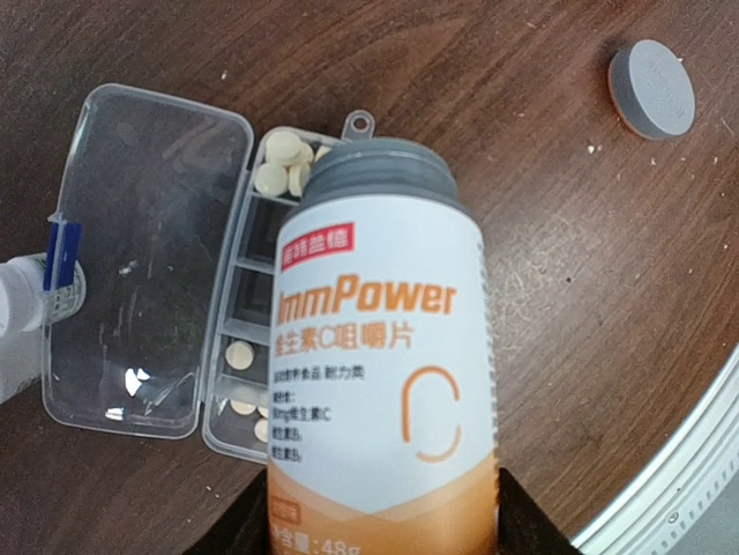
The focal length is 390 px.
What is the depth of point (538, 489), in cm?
18.4
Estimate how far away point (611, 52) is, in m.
0.152
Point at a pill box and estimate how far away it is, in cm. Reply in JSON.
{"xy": [168, 226], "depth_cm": 14.1}
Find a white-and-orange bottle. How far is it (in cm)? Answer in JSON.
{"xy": [383, 465], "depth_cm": 6.0}
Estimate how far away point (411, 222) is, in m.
0.074
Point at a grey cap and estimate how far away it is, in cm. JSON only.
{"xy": [652, 95], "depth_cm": 14.0}
